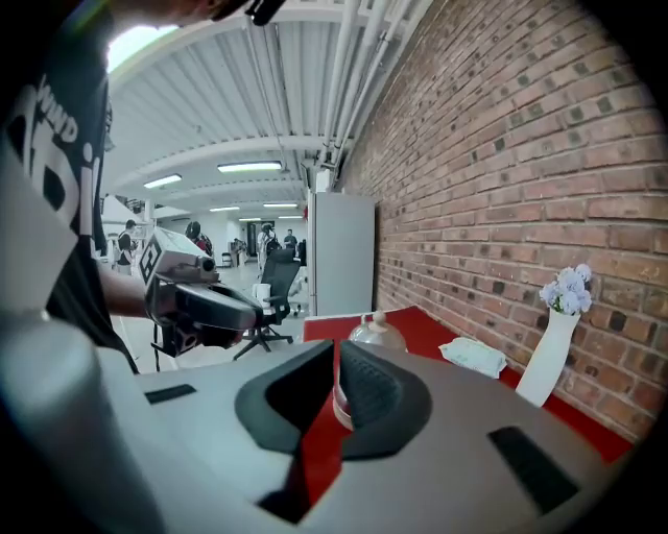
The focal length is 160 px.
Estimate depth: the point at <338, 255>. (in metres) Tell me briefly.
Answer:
Measured from the camera, the point at <338, 255> is 1.28 m away.
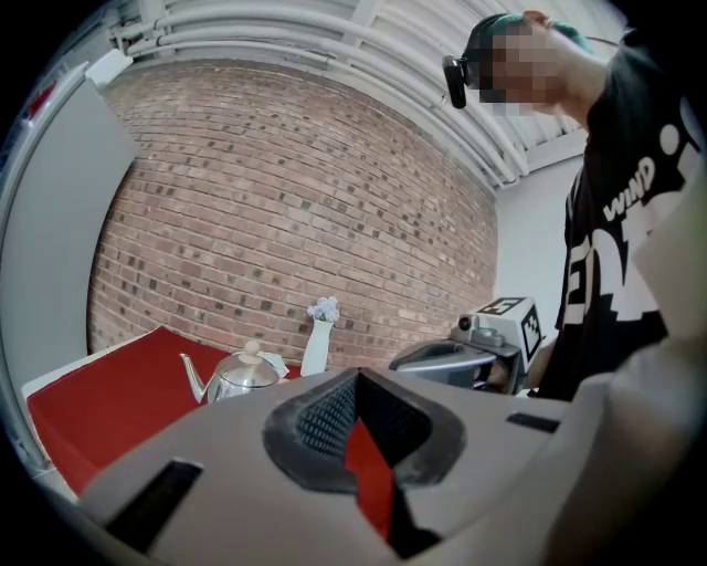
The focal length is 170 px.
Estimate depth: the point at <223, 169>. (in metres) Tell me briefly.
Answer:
Measured from the camera, the point at <223, 169> is 0.56 m away.
